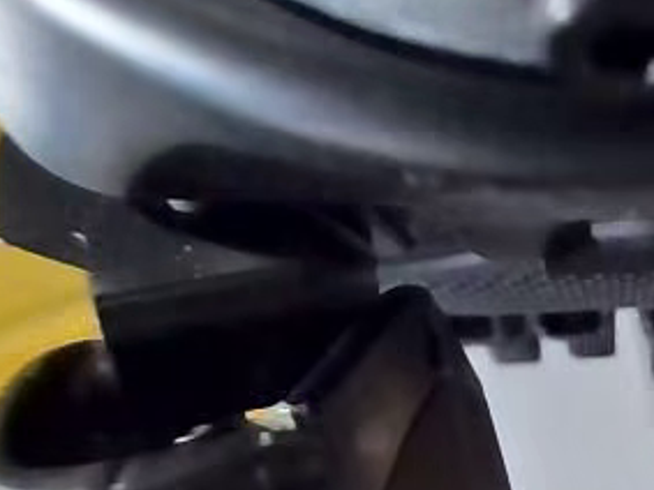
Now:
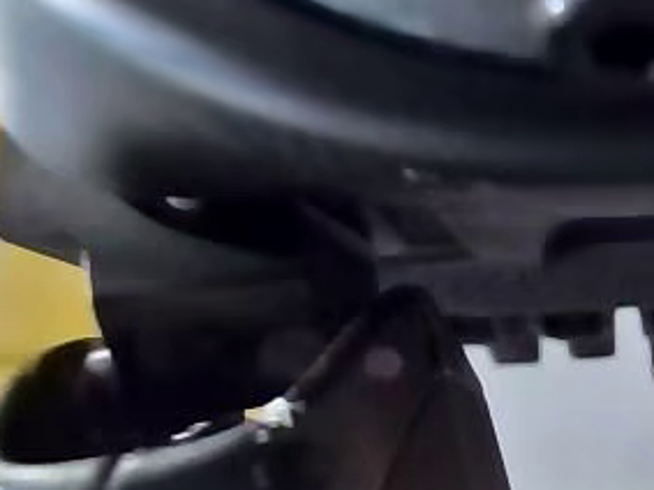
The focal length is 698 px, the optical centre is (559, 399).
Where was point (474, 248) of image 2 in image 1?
on the gripper
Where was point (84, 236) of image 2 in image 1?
on the gripper
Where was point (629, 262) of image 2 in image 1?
on the gripper
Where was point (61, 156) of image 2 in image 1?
on the gripper
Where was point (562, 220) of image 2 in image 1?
on the gripper
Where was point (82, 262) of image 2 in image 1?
on the gripper
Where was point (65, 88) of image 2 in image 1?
on the gripper
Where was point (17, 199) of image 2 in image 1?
on the gripper
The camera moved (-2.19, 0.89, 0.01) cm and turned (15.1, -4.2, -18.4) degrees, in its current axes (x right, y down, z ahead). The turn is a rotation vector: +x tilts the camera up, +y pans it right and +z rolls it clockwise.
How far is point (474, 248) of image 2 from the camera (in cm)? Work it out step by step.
Same point in image 1: it moves with the camera, so can't triangulate
Depth by eye ≈ 7.7 cm
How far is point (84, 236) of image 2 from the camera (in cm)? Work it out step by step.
Same point in image 1: it moves with the camera, so can't triangulate
Depth by eye ≈ 7.5 cm
